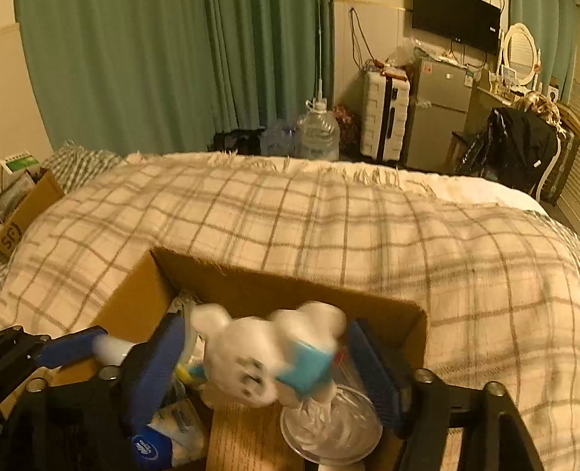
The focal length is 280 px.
Q1. Which one is more in the foreground, the white suitcase at (384, 117) or the surface at (134, 232)?
1) the white suitcase at (384, 117)
2) the surface at (134, 232)
A1. 2) the surface at (134, 232)

Q2. Which one is more in the foreground, the big bed at (312, 232) or the small gray fridge at (438, 115)?
1) the big bed
2) the small gray fridge
A2. 1) the big bed

Q3. Which one is more in the foreground, the surface at (126, 389) or the surface at (206, 205)?
1) the surface at (206, 205)
2) the surface at (126, 389)
A3. 2) the surface at (126, 389)

Q4. Which one is more in the foreground, the surface at (347, 184) or the surface at (147, 134)?
1) the surface at (347, 184)
2) the surface at (147, 134)
A4. 1) the surface at (347, 184)

Q5. Which one is more in the foreground, the surface at (274, 23) or the surface at (176, 78)?
1) the surface at (176, 78)
2) the surface at (274, 23)
A5. 1) the surface at (176, 78)

Q6. Measure how far the surface at (347, 184) and the small gray fridge at (438, 115) are from each other.
1) 34.3 inches
2) 61.9 inches
A6. 2) 61.9 inches

Q7. Now find how far the big bed at (312, 232) is from the white suitcase at (384, 117).
1) 61.8 inches
2) 125.4 inches
A7. 1) 61.8 inches

Q8. What distance is there between the surface at (176, 78) and the surface at (126, 389)?
1) 153.6 inches
2) 730.6 inches
3) 335.0 inches
4) 70.5 inches
A8. 4) 70.5 inches

